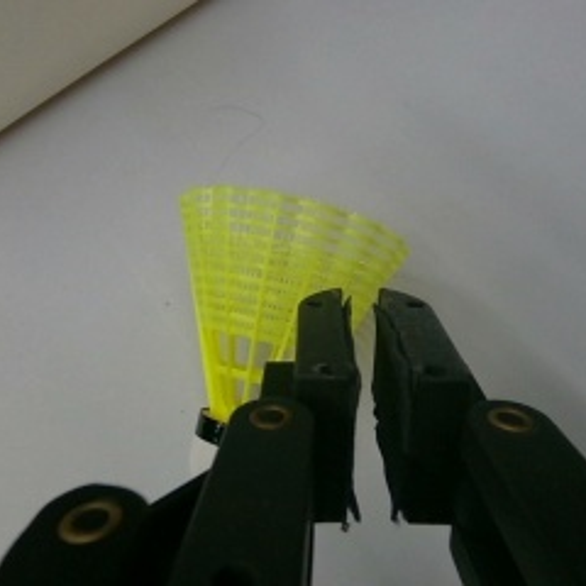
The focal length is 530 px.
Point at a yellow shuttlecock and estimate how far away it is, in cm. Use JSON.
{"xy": [279, 247], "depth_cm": 11.4}
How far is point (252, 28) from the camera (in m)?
0.24
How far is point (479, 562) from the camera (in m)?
0.06
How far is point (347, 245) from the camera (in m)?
0.12
